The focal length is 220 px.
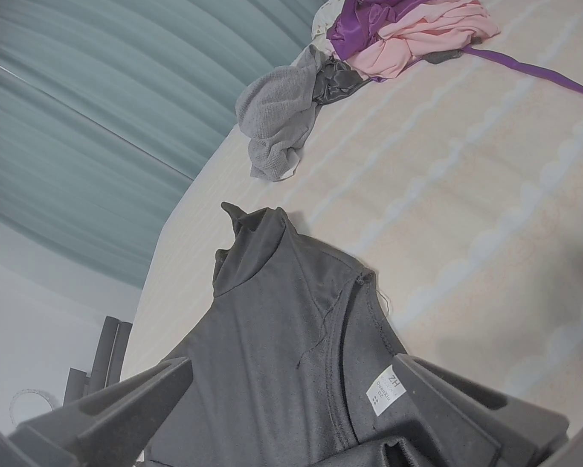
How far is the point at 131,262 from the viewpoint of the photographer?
199.4 centimetres

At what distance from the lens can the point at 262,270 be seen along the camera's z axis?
0.28 m

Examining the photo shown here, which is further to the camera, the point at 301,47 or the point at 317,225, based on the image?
the point at 301,47

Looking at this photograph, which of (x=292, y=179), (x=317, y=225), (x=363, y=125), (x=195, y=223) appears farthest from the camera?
(x=195, y=223)

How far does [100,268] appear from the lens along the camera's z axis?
75.96 inches

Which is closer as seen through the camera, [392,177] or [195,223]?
[392,177]

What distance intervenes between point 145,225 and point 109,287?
1021 millimetres

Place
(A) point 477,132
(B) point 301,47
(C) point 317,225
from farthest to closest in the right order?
(B) point 301,47, (C) point 317,225, (A) point 477,132

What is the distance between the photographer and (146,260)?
2.02 meters

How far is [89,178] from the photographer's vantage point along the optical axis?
1357mm

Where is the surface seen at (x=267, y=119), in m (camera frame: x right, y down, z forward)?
(-0.040, -0.191, 0.351)

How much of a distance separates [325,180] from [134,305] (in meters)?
2.75

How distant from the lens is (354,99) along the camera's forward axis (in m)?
0.33

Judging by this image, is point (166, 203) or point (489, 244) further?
point (166, 203)

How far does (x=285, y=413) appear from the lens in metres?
0.15

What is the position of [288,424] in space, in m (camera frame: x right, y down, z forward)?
(-0.001, 0.159, 0.146)

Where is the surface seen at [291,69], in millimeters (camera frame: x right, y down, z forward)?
(2, -310, 367)

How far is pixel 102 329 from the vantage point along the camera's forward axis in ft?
5.47

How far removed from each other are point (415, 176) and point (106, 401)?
24.3cm

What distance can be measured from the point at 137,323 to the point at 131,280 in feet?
5.81

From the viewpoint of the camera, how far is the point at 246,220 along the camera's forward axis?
326 millimetres

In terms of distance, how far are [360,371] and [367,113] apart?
309mm

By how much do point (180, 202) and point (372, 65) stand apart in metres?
1.27
